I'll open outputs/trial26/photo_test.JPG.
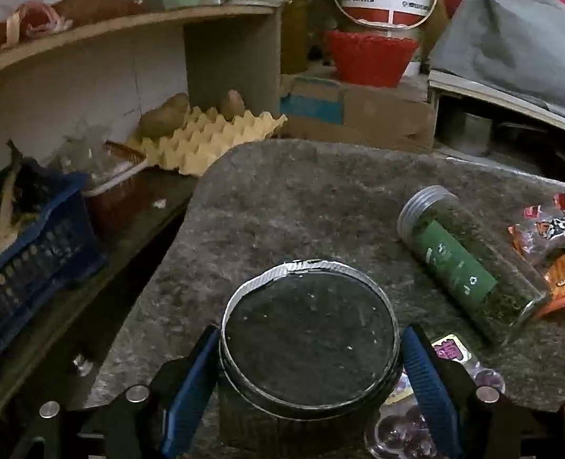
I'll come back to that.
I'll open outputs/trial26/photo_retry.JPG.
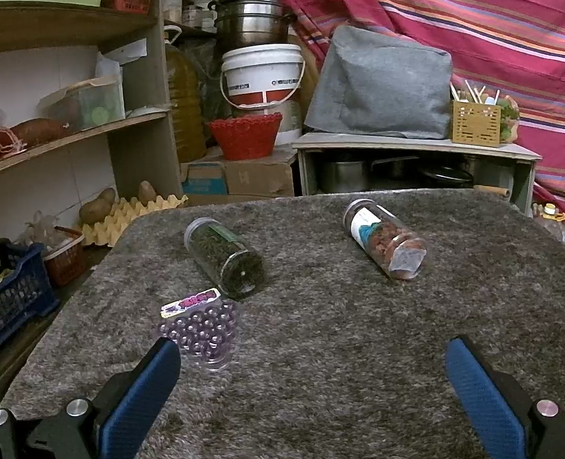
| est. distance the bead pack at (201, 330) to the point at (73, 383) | 14.0 centimeters |
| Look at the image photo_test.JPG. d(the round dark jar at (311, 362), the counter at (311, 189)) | 25.3 centimeters |
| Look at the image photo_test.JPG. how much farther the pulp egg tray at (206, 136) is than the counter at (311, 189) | 30.3 centimeters |
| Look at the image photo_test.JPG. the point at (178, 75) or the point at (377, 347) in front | The point at (377, 347) |
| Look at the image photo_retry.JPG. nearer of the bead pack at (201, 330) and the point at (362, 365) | The point at (362, 365) |
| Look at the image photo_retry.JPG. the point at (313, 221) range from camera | 50.6 centimeters |
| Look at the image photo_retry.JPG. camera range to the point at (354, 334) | 27.3 centimeters |
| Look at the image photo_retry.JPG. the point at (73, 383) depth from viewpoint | 22.9 centimeters |
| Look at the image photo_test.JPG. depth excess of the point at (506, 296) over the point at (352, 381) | 7.2 centimeters |
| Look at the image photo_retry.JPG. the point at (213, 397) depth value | 22.3 centimeters |
